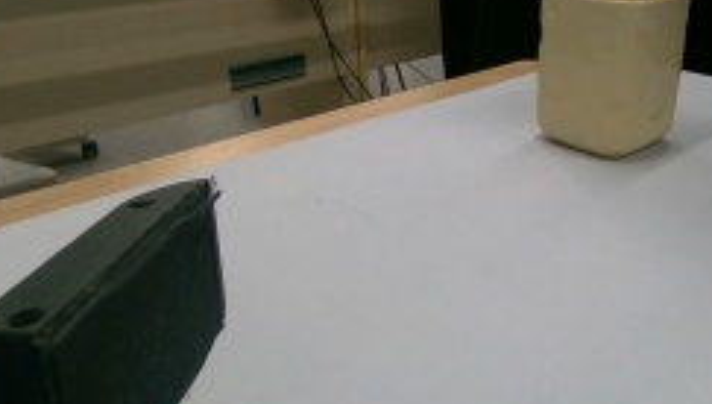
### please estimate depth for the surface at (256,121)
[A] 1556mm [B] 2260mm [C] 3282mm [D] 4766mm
B

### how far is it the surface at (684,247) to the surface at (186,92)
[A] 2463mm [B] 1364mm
B

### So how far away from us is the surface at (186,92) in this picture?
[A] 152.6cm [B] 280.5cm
A

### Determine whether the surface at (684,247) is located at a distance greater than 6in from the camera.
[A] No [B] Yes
B

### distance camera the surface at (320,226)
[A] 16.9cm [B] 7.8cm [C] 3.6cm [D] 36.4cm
D

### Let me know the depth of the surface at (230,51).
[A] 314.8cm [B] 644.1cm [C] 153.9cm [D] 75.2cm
C

